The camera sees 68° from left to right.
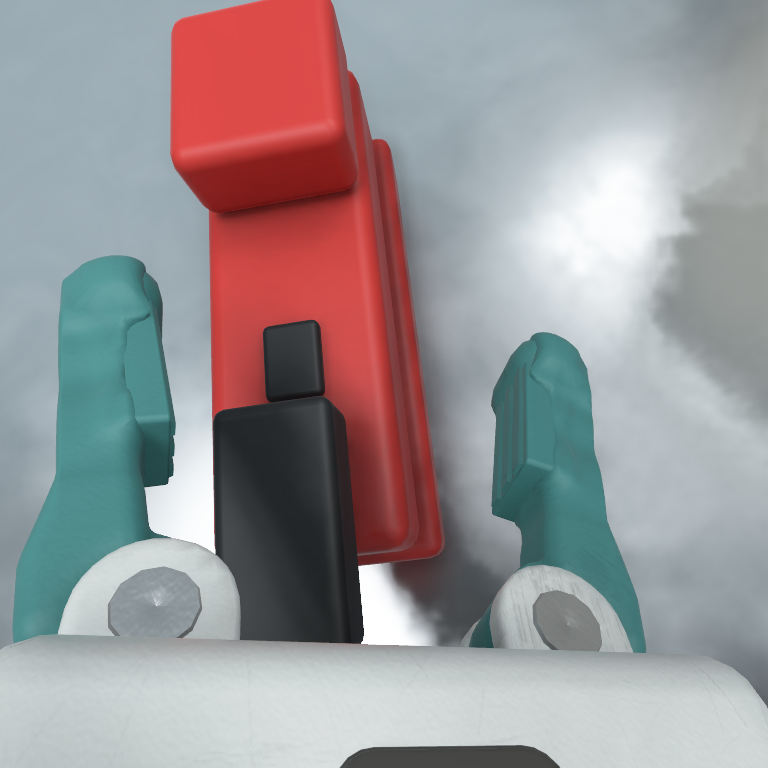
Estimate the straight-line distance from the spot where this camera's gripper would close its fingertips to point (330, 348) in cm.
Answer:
3.3

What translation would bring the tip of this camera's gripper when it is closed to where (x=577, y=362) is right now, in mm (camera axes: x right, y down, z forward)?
(49, 6, -4)

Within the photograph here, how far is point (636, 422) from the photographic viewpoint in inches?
8.00

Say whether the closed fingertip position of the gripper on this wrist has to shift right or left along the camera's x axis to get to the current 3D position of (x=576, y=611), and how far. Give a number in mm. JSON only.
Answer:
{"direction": "right", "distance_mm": 34}

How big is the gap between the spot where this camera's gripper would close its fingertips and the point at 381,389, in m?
0.031

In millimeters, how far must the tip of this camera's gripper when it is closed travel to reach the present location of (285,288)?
47

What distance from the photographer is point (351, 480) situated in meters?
0.143

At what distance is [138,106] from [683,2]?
0.258 meters

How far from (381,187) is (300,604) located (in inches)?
6.05

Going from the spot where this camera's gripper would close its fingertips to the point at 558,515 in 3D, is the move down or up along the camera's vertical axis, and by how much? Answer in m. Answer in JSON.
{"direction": "down", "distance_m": 0.031}

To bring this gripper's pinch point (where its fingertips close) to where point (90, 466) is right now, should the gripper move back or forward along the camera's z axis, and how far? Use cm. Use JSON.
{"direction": "back", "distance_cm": 4.8}

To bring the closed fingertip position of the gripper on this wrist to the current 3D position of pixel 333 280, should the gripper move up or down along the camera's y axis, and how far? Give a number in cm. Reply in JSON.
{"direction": "up", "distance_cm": 1.9}

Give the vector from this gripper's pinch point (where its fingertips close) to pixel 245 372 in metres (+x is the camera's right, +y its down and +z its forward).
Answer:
(-0.029, 0.007, 0.034)

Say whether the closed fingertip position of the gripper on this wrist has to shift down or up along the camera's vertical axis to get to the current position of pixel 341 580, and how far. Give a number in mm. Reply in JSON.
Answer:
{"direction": "down", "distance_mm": 50}

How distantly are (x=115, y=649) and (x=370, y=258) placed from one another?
0.132m

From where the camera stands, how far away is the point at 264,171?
15.2 cm

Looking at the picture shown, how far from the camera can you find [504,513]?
105 mm

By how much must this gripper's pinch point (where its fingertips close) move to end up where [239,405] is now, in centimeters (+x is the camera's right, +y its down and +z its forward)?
(-3.0, 1.6, 3.1)

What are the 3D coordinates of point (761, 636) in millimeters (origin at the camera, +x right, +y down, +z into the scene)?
(120, 80, 179)

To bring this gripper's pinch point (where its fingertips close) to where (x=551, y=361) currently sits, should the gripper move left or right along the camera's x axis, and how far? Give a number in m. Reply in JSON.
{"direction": "right", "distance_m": 0.043}
